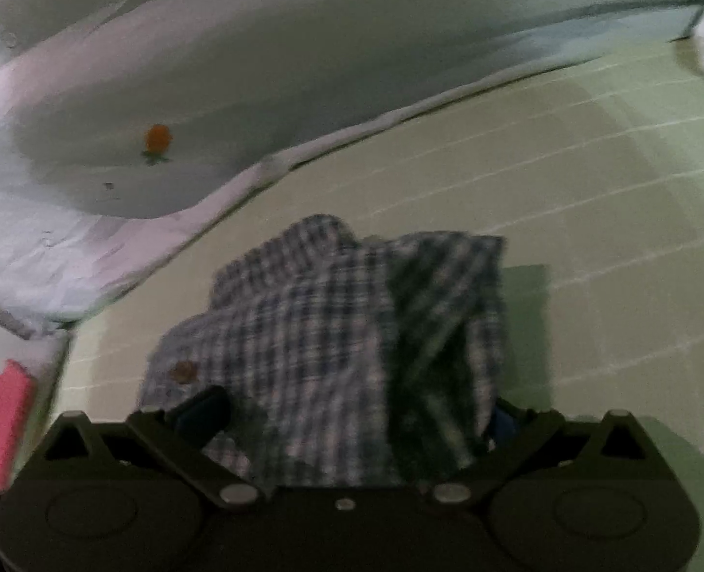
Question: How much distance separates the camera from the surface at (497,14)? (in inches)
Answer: 6.6 inches.

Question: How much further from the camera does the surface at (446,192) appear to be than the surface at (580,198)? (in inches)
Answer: 1.8 inches.

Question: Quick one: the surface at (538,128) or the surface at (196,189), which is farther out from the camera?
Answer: The surface at (196,189).

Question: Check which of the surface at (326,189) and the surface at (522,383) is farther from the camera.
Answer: The surface at (326,189).

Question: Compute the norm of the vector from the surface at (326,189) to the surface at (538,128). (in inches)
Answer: 5.5 inches.

